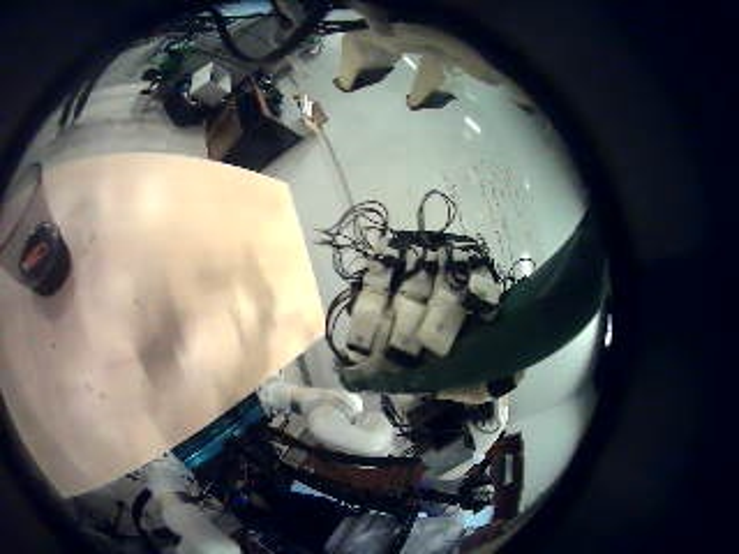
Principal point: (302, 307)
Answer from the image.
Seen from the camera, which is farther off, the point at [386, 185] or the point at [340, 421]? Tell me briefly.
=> The farther one is the point at [386, 185].
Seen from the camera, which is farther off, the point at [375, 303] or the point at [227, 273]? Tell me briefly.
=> The farther one is the point at [227, 273].
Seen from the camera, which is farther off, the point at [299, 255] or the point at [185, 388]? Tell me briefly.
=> The farther one is the point at [299, 255].
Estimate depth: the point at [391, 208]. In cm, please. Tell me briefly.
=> It's 88.0 centimetres away.
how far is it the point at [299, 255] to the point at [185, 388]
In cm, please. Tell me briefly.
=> approx 64.8 centimetres
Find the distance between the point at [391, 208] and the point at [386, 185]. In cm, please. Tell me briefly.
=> Estimated: 15.3 centimetres.
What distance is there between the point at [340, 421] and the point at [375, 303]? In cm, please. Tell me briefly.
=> ~34.7 centimetres
